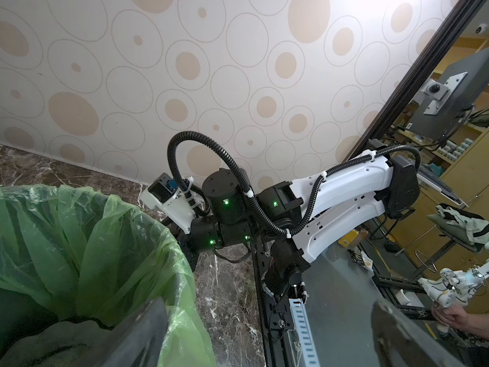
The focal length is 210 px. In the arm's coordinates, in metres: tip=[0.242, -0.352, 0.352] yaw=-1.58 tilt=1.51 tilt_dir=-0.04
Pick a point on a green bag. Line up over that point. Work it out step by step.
Green bag: at (68, 254)
Going straight down, the gripper lands: below the picture
Gap right in the picture ~ -0.156 m
Gap up in the picture ~ 0.102 m
Picture right, in the arm's axes = (cos(yaw), sin(yaw)) = (cos(-1.58), sin(-1.58)) = (-0.009, -1.000)
Picture up, in the arm's axes = (-sin(yaw), cos(yaw)) = (1.000, -0.009)
Move = gap right * picture right + gap up * picture up = -0.156 * (-0.009, -1.000) + 0.102 * (1.000, -0.009) = (0.103, 0.155) m
Goal = tip + move = (0.242, -0.352) + (0.103, 0.155) = (0.345, -0.197) m
Length of the move = sqrt(0.103**2 + 0.155**2) = 0.186 m
Lined up before moving (within 0.02 m)? 0.186 >= 0.02, so no
